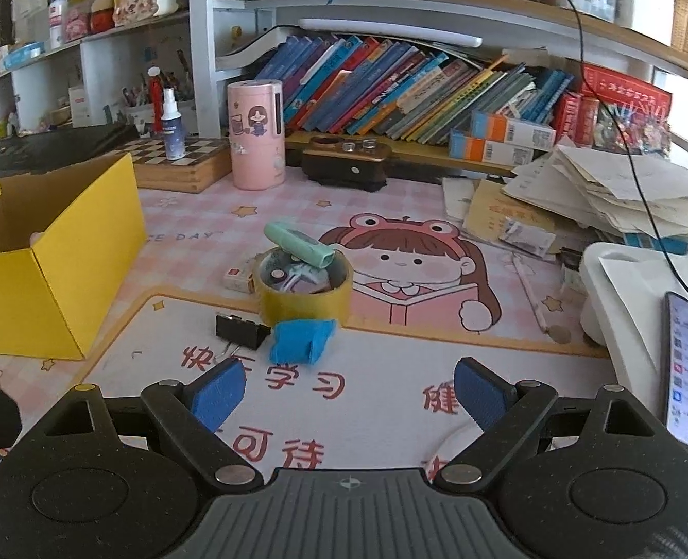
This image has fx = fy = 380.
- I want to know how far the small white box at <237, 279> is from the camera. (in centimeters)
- approx. 35.9 centimeters
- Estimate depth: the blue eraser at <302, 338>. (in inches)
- approx. 11.3 inches
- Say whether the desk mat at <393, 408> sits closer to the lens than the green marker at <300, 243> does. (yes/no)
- yes
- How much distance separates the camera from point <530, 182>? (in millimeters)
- approx. 532 millimeters
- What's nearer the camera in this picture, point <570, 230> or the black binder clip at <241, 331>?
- the black binder clip at <241, 331>
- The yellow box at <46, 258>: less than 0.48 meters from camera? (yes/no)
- yes
